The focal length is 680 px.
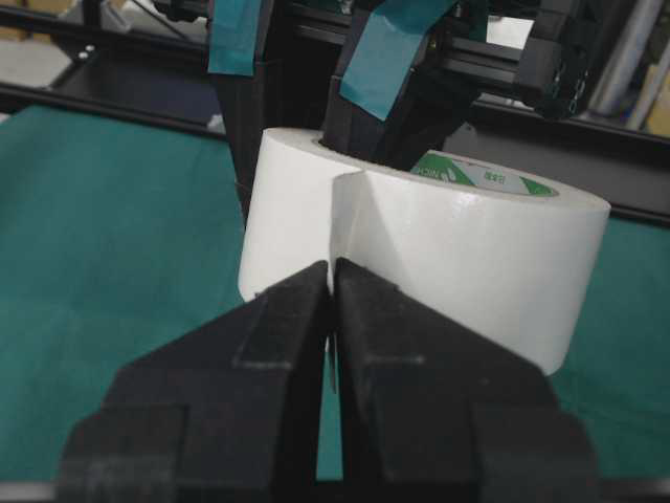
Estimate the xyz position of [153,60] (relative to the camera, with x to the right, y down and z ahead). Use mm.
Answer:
(-200, -224, 755)

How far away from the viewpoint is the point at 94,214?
0.523 metres

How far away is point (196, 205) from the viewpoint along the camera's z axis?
552 millimetres

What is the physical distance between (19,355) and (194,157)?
257mm

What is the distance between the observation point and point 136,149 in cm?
60.4

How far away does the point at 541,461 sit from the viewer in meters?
0.062

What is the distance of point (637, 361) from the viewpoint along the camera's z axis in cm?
49.1

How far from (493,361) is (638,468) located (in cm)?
39.0

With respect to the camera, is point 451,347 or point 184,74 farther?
point 184,74

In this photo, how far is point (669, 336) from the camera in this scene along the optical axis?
1.699 feet

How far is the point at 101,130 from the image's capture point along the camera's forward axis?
0.619 metres

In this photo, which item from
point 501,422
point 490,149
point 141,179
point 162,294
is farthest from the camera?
point 490,149

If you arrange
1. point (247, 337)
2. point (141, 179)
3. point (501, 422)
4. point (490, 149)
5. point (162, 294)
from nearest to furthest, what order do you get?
point (501, 422), point (247, 337), point (162, 294), point (141, 179), point (490, 149)

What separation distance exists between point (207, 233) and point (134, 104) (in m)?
0.222

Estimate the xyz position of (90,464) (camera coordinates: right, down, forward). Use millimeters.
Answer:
(-22, 19, 63)

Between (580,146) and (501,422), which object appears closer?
(501,422)

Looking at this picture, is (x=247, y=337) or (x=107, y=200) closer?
(x=247, y=337)

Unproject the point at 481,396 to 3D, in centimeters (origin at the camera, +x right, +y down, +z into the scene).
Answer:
(1.6, 1.4, 7.2)

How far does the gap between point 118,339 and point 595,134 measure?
572mm

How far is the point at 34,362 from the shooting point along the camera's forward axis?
1.333ft

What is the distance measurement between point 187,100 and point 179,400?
66.4cm

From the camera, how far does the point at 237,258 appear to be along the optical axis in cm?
51.0

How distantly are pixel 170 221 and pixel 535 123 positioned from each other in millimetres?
440
